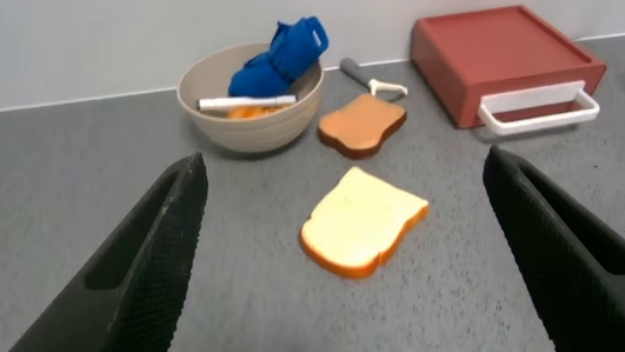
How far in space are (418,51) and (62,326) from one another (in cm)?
67.3

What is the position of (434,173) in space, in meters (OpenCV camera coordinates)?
(0.160, -0.003, 0.496)

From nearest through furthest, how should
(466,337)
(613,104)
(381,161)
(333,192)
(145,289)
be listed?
(145,289)
(466,337)
(333,192)
(381,161)
(613,104)

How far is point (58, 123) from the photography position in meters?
0.65

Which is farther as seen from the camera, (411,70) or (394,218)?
(411,70)

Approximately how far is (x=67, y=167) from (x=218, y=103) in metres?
0.25

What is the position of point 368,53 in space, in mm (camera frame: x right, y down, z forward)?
(103, -222, 689)

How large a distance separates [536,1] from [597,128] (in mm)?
265

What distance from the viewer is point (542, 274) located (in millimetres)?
92

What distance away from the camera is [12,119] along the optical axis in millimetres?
665

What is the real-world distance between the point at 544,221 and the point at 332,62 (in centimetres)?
64.2

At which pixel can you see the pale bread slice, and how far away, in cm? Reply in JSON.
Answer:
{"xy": [363, 223], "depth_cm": 42.6}

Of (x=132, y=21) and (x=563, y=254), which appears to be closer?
(x=563, y=254)

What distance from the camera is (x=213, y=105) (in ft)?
1.78

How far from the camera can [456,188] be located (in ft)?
1.56

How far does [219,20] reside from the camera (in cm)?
62.2

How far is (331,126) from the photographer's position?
0.54 meters

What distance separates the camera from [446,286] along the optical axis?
0.39m
